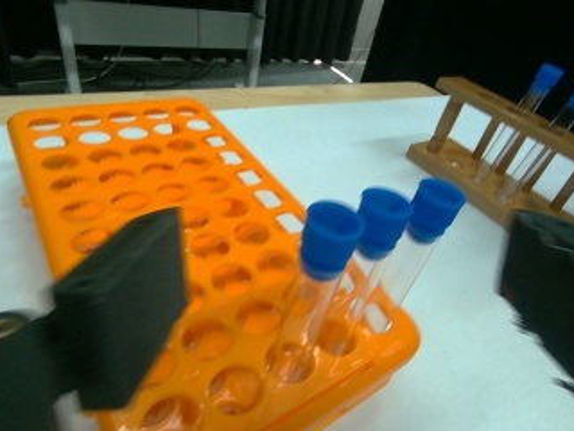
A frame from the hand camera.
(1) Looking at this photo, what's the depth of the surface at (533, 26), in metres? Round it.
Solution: ~0.97 metres.
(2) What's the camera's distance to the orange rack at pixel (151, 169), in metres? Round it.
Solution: ~0.23 metres.
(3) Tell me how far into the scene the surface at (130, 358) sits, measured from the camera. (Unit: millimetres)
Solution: ~69 millimetres.
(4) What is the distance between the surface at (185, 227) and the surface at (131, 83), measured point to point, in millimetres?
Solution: ~1871 millimetres.
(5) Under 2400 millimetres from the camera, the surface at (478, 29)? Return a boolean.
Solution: True
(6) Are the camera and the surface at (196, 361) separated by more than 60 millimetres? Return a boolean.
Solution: True
